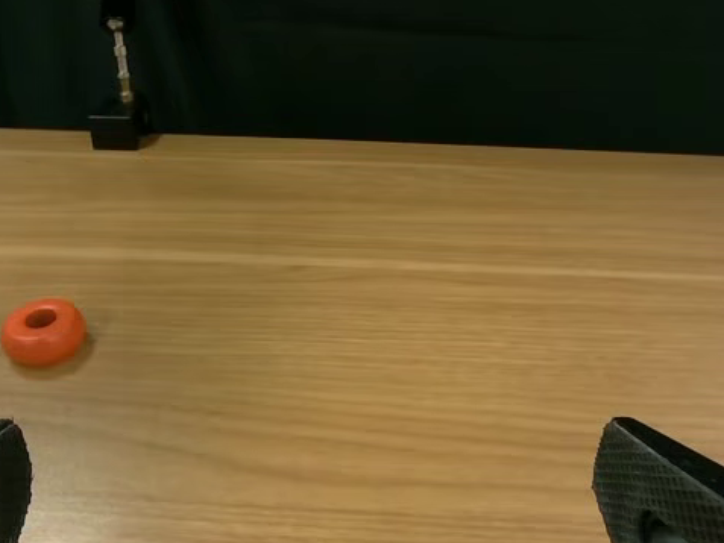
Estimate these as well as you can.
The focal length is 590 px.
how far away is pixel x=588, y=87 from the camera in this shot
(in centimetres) 67.5
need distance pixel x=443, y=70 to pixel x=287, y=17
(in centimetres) 18.6
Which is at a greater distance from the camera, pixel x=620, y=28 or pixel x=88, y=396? pixel x=620, y=28
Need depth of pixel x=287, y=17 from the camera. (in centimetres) 63.9
